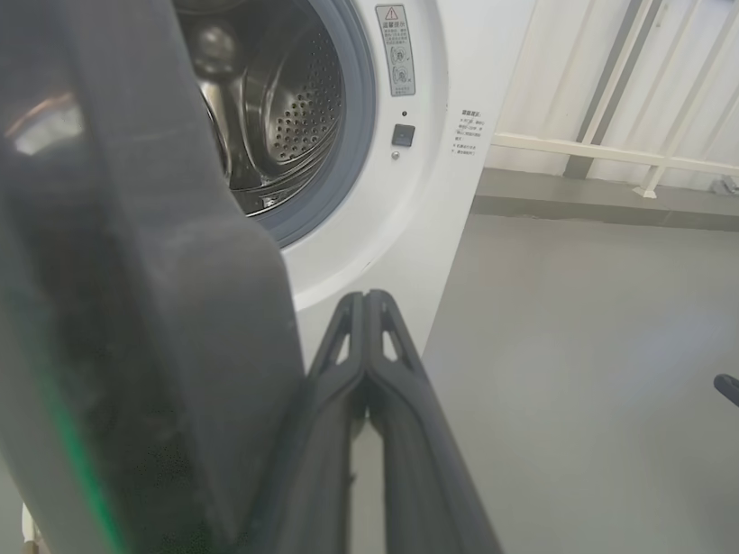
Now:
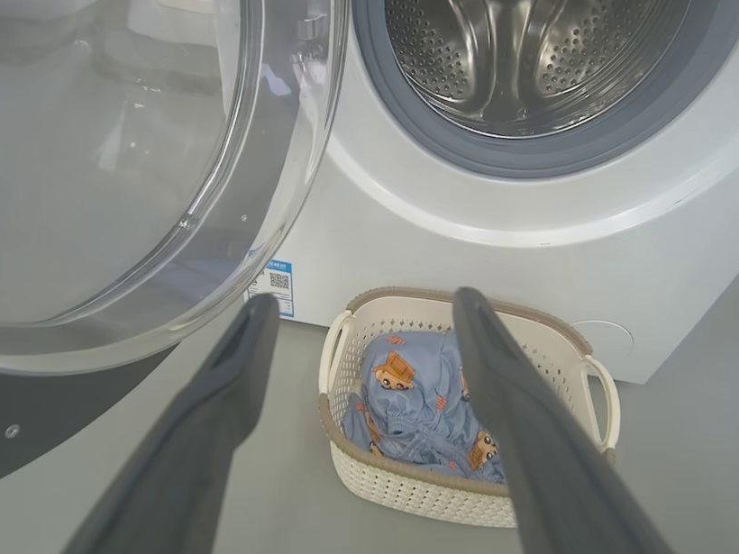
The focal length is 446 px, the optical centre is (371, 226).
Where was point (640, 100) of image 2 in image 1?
[315, 184]
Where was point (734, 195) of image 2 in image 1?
[409, 252]
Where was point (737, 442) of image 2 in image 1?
[479, 443]
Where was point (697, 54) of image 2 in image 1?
[345, 146]
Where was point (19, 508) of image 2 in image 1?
out of view
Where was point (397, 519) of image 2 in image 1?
out of view
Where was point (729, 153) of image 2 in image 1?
[395, 220]
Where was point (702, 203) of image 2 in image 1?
[386, 262]
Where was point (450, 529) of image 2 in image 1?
out of view
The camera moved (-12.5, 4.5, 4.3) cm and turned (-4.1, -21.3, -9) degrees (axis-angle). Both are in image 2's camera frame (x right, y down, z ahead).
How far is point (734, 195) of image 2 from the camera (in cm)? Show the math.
Same point in image 1: (409, 252)
Lens distortion: too large to triangulate
Estimated depth ~ 40.7 cm
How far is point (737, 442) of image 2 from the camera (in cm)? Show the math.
Same point in image 1: (479, 443)
Lens distortion: too large to triangulate
Estimated depth ~ 56.3 cm
